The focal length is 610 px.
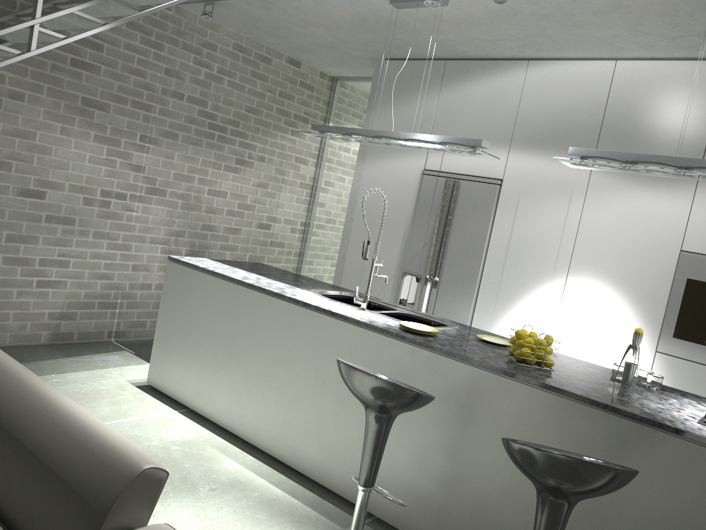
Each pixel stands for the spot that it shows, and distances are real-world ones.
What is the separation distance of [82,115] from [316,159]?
2.75 metres

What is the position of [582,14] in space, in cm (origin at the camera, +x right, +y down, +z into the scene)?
(141, -153, 375)

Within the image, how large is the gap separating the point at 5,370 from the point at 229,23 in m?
4.17

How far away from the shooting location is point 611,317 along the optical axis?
433 centimetres

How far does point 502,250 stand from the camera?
487 centimetres

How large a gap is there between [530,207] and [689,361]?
154 cm

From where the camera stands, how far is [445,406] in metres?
2.97

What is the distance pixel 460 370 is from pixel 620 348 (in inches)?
75.4

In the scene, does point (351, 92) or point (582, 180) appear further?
point (351, 92)

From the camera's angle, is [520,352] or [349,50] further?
[349,50]

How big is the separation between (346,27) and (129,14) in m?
1.68

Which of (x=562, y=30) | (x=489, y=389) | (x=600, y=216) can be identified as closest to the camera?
(x=489, y=389)

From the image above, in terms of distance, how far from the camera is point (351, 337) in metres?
3.35

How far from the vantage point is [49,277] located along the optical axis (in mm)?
4913

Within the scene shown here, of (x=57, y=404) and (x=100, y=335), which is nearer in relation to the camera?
(x=57, y=404)

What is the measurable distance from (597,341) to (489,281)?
0.94 m

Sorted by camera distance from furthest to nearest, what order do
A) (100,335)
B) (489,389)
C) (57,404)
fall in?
(100,335)
(489,389)
(57,404)

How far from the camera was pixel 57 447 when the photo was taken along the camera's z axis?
1.93m

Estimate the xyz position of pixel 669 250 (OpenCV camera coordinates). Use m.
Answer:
(2.14, -0.10, 4.12)

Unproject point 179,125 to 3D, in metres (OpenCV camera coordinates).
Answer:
(-1.57, -1.26, 5.54)

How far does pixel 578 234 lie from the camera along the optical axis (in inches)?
177

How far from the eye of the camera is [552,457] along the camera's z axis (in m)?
1.96

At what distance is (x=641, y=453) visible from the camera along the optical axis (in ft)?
7.97
